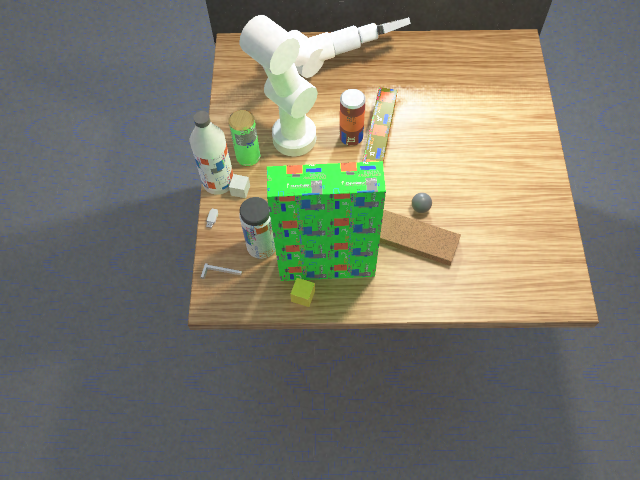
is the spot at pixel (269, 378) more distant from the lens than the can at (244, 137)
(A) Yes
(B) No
(A)
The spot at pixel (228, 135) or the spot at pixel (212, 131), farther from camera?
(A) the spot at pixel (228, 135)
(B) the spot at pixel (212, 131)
(A)
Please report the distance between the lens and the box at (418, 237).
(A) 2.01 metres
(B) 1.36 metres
(B)
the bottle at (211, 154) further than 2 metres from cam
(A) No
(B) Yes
(A)
